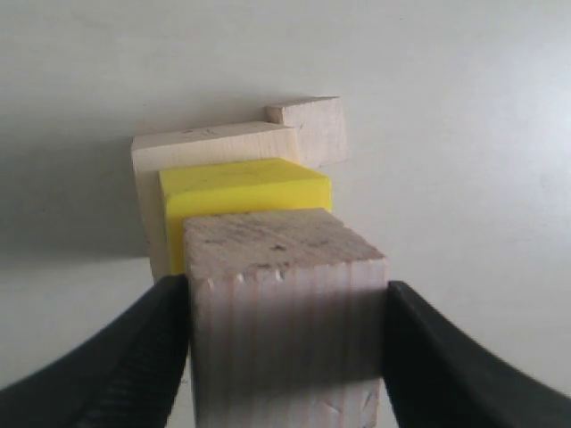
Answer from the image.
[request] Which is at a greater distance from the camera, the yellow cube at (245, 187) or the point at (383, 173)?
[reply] The point at (383, 173).
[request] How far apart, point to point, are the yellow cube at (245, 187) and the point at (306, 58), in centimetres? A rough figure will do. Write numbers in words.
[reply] Sixteen centimetres.
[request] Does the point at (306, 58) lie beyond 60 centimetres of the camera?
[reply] No.
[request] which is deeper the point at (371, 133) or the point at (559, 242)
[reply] The point at (559, 242).
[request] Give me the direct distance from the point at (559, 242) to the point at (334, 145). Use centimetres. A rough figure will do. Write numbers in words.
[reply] Twenty-six centimetres.
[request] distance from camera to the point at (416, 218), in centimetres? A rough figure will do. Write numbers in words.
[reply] Thirty-four centimetres.
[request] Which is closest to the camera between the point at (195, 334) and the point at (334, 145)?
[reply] The point at (195, 334).
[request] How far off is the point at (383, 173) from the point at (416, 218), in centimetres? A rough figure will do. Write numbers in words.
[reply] Five centimetres.
